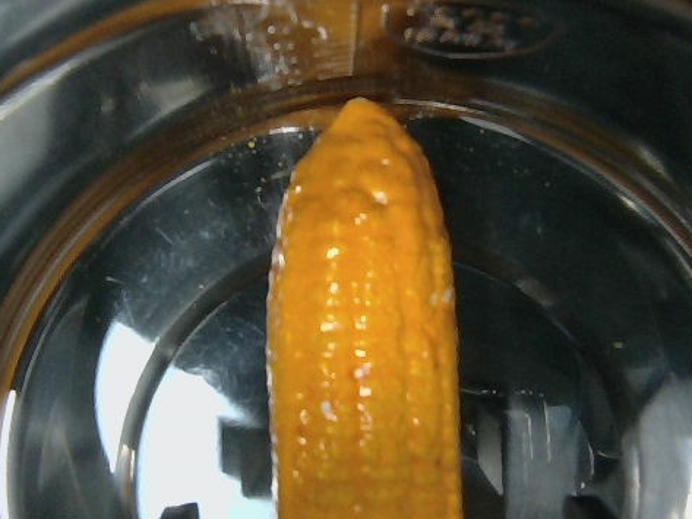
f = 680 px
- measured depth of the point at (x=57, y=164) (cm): 13.5
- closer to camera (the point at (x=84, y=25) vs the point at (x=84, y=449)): point at (x=84, y=25)
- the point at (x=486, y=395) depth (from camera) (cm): 18.2
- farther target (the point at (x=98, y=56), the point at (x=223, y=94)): point at (x=223, y=94)
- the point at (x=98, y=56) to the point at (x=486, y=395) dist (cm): 12.6
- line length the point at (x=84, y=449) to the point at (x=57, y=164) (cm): 8.2
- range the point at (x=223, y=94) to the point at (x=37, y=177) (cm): 4.2
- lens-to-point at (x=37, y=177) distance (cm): 13.4
